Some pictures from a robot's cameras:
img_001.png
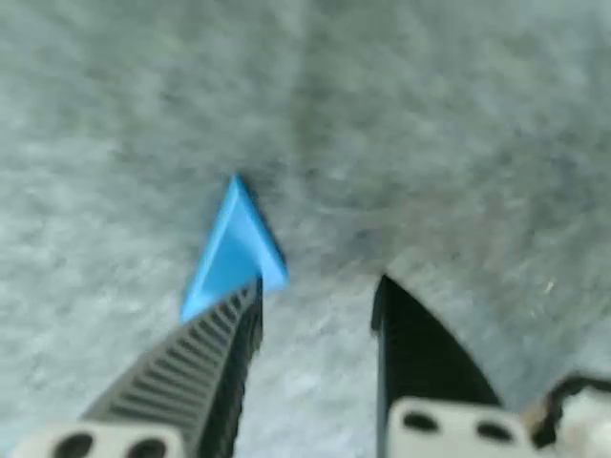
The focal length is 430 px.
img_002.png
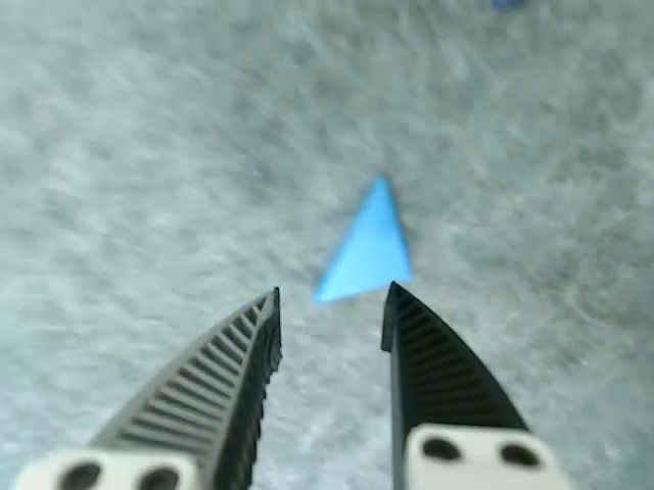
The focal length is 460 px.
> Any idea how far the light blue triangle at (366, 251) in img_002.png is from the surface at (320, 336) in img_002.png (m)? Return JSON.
{"answer_m": 0.034}
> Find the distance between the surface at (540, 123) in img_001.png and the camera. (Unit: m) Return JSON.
{"answer_m": 0.111}
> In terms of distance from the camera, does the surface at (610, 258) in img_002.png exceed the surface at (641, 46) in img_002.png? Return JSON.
{"answer": true}
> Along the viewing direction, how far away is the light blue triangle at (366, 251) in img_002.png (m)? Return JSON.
{"answer_m": 0.148}
